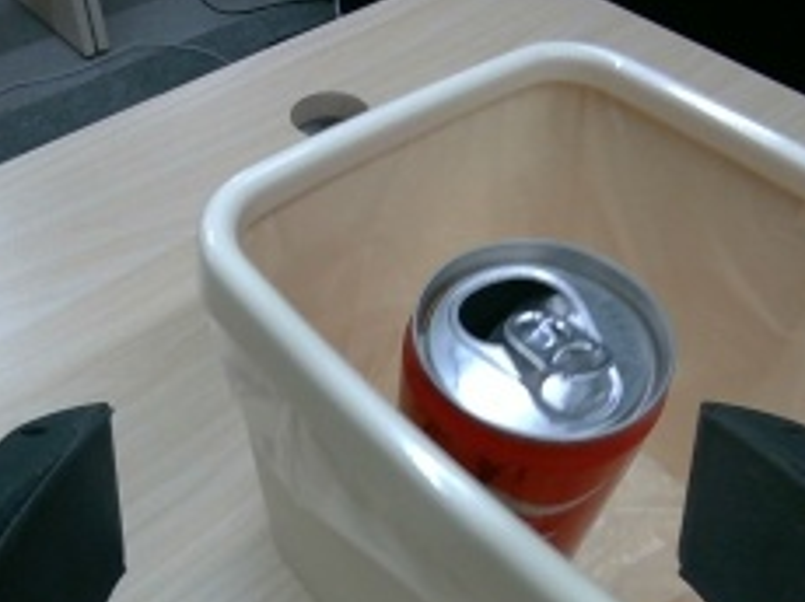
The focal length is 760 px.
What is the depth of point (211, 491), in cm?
30.8
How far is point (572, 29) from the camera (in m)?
0.523
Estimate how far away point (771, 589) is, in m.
0.082
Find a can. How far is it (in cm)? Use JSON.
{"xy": [540, 351], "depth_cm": 15.7}
